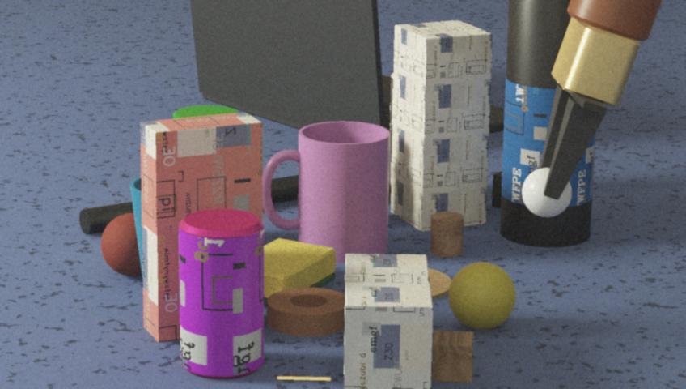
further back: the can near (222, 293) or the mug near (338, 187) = mug
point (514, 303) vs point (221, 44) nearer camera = point (514, 303)
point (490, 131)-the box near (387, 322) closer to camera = box near (387, 322)
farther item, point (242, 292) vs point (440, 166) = point (440, 166)
